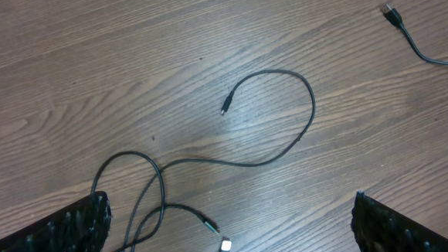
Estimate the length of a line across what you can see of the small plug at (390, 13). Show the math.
Physical size ~ 4.2 cm
Endpoints: (384, 6), (401, 24)
Size in pixels = sqrt((401 - 384)**2 + (24 - 6)**2) = 25 px
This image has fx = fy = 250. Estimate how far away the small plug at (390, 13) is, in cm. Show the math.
Distance from the camera = focal length * physical size / size in pixels = 250 * 4.2 / 25 = 42.0 cm
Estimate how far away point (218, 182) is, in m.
0.400
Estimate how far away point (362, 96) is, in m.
0.421
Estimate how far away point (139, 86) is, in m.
0.401
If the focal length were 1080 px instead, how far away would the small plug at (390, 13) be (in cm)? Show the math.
Distance from the camera = focal length * physical size / size in pixels = 1080 * 4.2 / 25 = 181.4 cm
